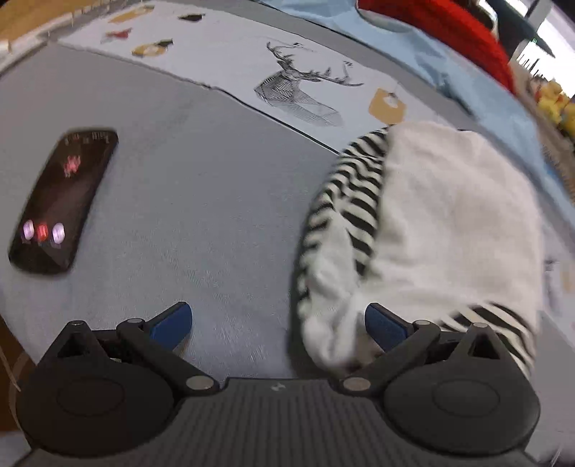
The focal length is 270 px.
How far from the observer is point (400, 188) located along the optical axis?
0.704ft

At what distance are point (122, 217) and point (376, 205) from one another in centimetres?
21.8

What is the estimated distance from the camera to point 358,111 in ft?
1.158

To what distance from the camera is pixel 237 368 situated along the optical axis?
0.577 feet

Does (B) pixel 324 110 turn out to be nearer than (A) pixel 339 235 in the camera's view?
No

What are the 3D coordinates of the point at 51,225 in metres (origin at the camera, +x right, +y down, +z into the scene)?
(-0.202, -0.015, 0.172)

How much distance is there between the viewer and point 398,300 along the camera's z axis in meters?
0.172

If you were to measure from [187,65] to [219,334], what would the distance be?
36.7 cm

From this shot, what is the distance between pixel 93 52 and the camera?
0.296m

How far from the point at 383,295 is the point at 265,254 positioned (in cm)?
10.0

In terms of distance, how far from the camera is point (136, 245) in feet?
0.645

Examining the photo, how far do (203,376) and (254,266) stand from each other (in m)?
0.152

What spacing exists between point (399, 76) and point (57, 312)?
0.711 m

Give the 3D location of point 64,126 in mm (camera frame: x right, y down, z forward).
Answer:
(-264, -141, 225)

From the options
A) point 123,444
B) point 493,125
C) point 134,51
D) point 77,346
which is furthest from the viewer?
point 493,125

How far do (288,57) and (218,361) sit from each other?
46.2cm

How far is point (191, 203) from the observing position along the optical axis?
8.84 inches

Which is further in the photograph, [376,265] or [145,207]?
[145,207]

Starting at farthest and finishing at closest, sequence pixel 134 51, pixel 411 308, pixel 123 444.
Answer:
pixel 134 51 > pixel 411 308 > pixel 123 444

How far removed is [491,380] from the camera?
48 mm

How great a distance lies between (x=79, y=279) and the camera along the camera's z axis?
0.171m

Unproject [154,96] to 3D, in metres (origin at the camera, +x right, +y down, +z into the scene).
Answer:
(-0.158, -0.183, 0.274)
